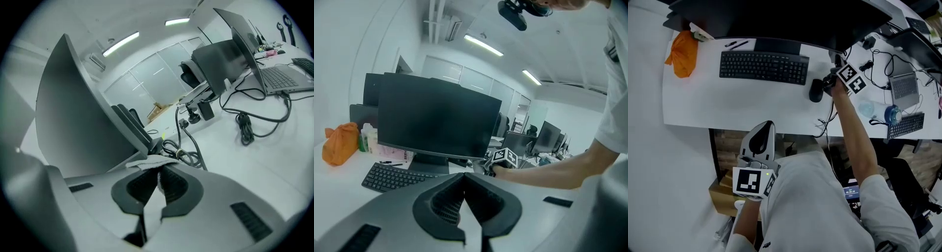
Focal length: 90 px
Please tell me the depth of the black screen @ [434, 121] as seen from the camera. A rough figure will do.
=> ~351 millimetres
From the camera, how far is pixel [403, 132]? A rough figure will do.
=> ~321 millimetres
Pixel [391, 108] vs pixel [526, 57], which is nearer the lens?
=> pixel [391, 108]
Along the viewing direction, how far away is pixel [473, 103]? A rough figure will do.
=> ~382 millimetres
Checking: how far is pixel [394, 128] from my camera right now? A rough figure will do.
=> ~306 millimetres
Give me the depth of pixel [387, 111]. A rough figure will do.
=> ~284 millimetres
